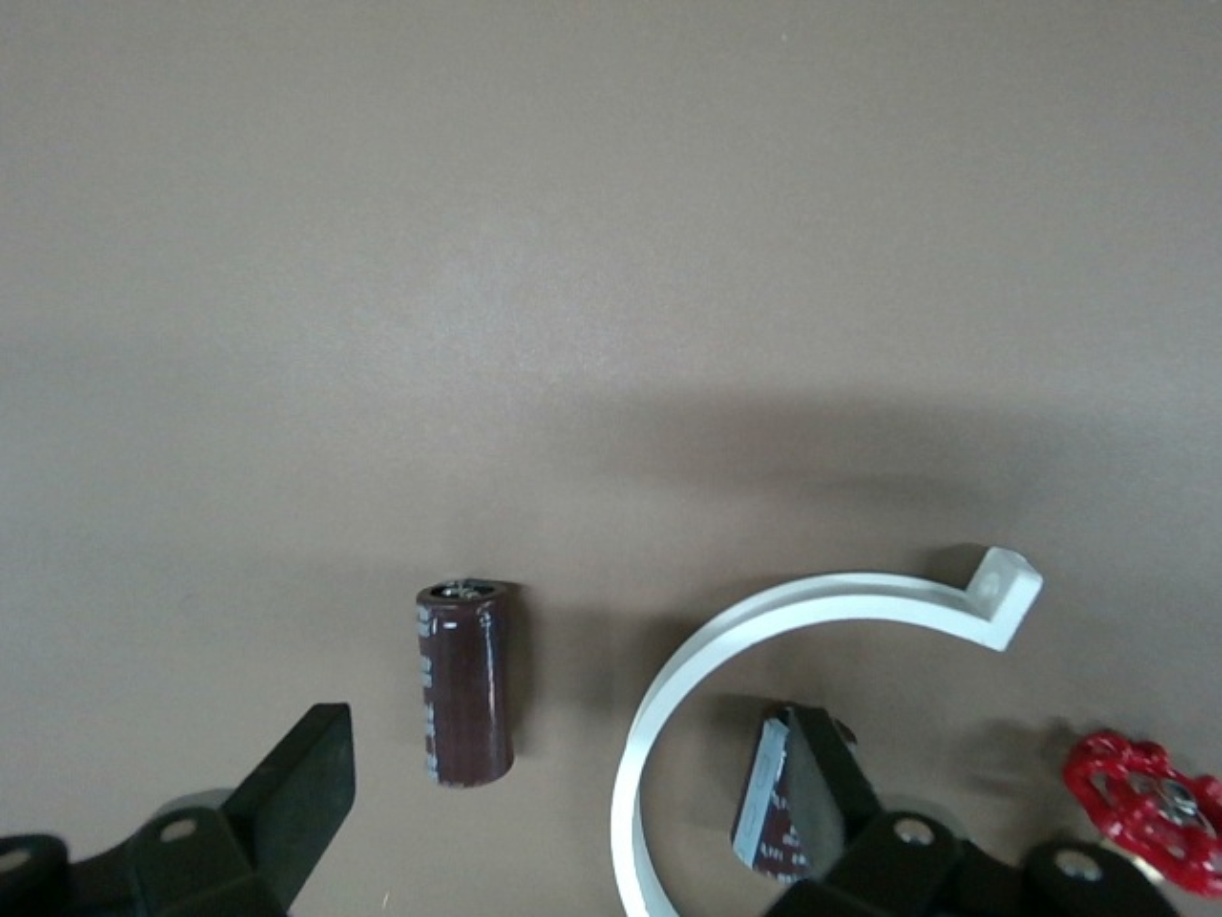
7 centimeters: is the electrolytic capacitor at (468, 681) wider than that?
no
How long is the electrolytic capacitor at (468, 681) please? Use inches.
That's around 2.6 inches.
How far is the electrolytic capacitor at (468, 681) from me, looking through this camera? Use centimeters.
The electrolytic capacitor at (468, 681) sits about 23.7 centimeters away.
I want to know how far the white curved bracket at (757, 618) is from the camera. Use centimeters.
The white curved bracket at (757, 618) sits about 22.6 centimeters away.
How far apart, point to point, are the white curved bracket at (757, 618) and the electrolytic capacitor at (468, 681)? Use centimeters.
9.4 centimeters or so.
